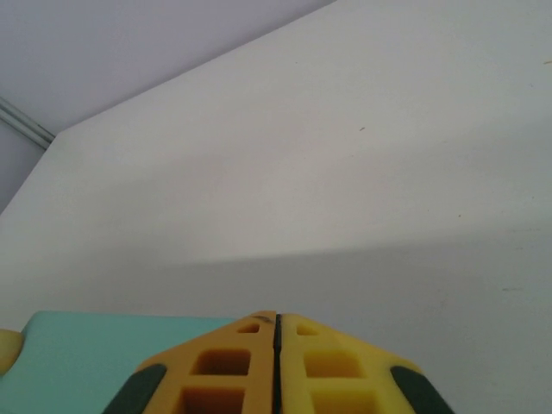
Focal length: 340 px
From where the picture was taken, the spot at pixel (160, 218) is about 32.7cm away.
From where the picture was taken, the spot at pixel (323, 53) is about 34.4cm away.
From where the picture was taken, the spot at pixel (290, 260) is about 22.6cm away.
From where the picture was taken, the spot at pixel (410, 166) is about 22.0cm away.
From where the picture was taken, the spot at pixel (28, 86) is about 61.8cm away.
